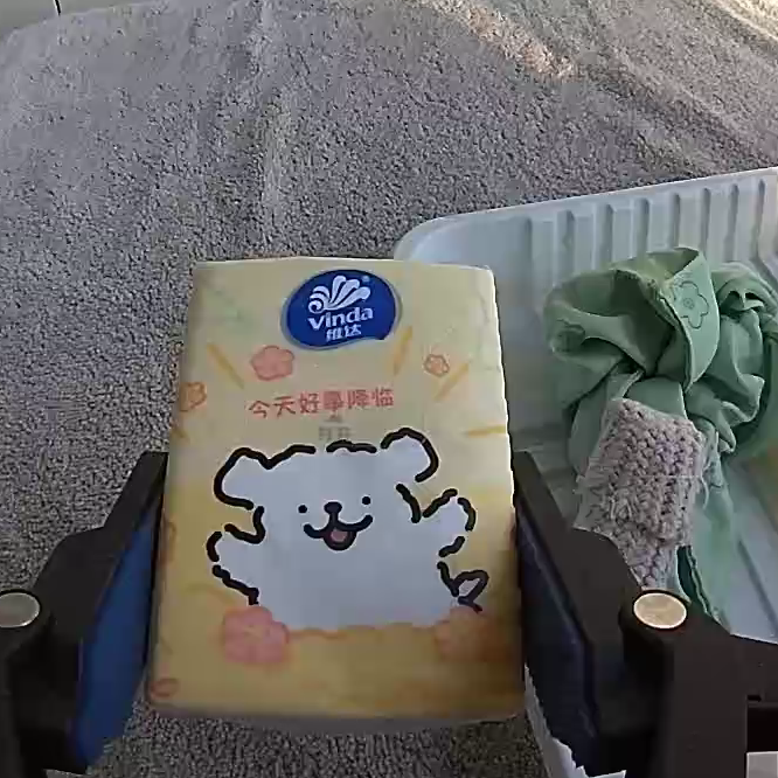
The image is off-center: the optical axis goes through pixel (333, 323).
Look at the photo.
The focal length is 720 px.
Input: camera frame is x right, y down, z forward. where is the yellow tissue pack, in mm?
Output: (0, 27, 100)
